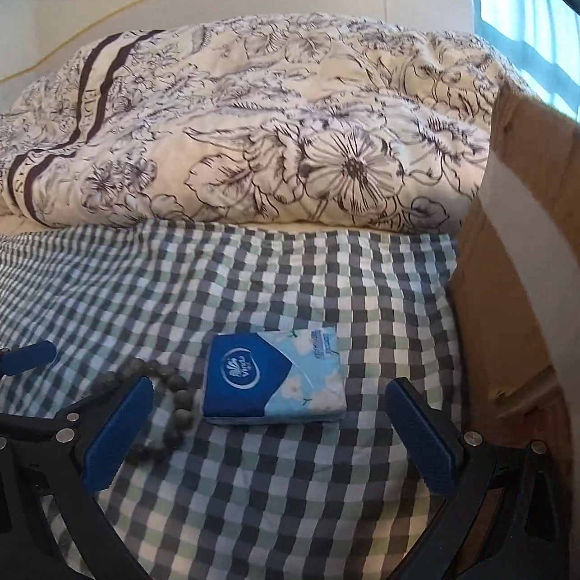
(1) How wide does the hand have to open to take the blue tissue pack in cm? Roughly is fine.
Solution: 7
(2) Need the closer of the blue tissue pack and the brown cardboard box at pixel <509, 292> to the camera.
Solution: brown cardboard box
